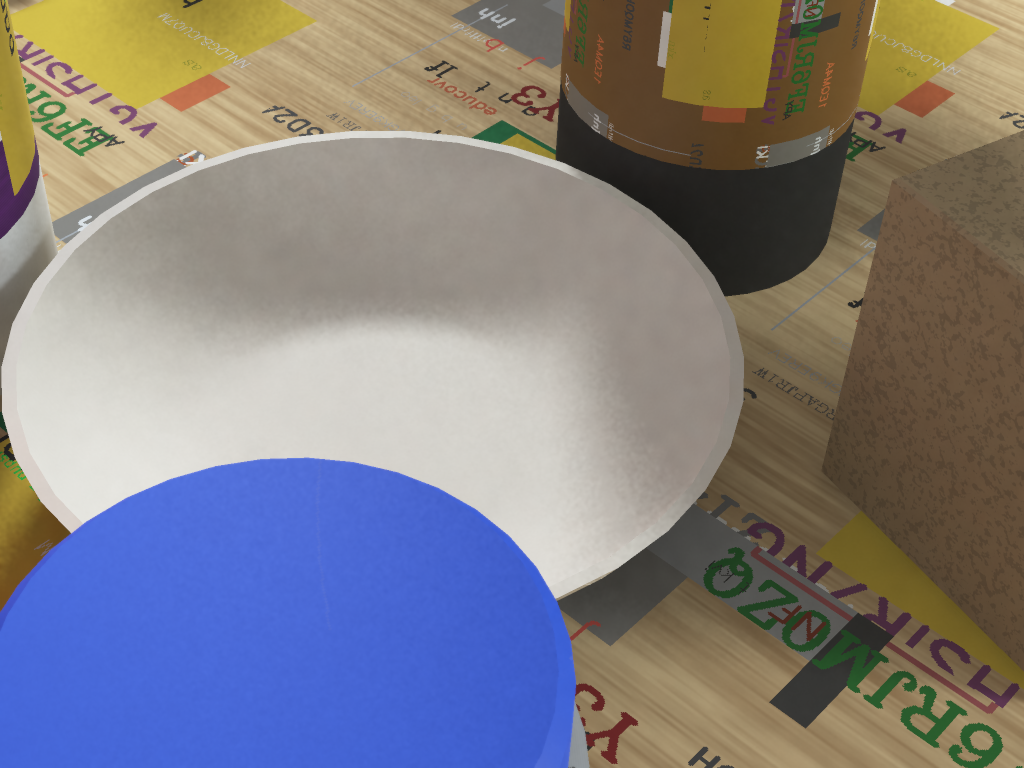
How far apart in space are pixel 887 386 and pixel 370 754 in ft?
0.649

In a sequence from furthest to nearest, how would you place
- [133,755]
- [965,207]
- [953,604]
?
[953,604] → [965,207] → [133,755]

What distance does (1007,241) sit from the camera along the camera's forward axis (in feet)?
0.979

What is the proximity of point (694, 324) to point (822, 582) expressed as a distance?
0.212 ft

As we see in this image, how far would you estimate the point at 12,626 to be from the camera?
17.6 centimetres

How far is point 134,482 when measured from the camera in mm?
345

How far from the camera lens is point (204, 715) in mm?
168

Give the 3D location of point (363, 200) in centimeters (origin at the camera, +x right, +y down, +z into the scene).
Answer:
(-3.7, -4.6, 40.5)

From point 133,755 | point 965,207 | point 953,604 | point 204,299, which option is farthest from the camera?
point 204,299

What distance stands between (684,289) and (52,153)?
0.621 ft

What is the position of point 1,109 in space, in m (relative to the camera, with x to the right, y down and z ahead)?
(-0.109, -0.059, 0.345)

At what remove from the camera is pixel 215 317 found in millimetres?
387

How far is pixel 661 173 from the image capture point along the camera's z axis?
1.279 ft

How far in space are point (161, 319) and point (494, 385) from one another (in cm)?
8.0

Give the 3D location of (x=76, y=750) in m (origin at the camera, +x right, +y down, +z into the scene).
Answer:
(-0.045, 0.037, 0.165)

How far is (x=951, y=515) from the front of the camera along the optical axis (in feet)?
1.091

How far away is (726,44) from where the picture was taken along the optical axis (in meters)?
0.362

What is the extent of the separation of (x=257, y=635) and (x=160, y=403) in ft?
0.655

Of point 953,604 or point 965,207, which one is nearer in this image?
point 965,207

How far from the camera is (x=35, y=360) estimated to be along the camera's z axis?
0.346 m

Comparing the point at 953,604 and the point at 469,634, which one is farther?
the point at 953,604

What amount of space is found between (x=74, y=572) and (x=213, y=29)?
0.345 meters

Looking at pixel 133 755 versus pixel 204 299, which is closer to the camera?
pixel 133 755
